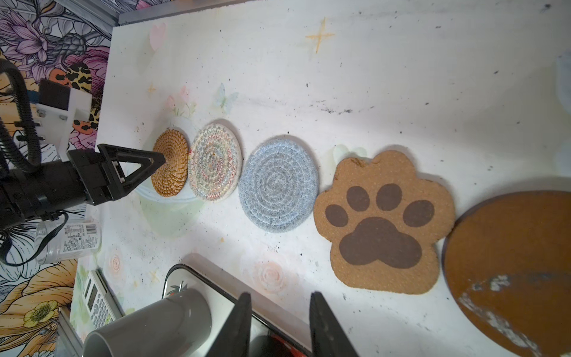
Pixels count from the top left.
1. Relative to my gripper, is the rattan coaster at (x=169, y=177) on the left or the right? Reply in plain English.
The rattan coaster at (x=169, y=177)? left.
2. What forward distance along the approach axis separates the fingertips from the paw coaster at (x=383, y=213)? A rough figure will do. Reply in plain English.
Around 9 centimeters to go.
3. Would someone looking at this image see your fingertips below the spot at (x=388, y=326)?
No.
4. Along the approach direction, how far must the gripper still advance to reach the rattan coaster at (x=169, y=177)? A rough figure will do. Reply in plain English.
25 centimeters more.
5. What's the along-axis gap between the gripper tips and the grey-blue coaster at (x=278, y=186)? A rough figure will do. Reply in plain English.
Close to 15 centimeters.
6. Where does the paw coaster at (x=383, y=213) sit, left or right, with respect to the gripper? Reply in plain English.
For the paw coaster at (x=383, y=213), it's right.
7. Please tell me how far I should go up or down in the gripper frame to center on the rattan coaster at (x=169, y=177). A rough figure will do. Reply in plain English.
Shift 5 centimeters down.
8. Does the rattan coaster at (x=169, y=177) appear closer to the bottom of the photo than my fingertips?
No.
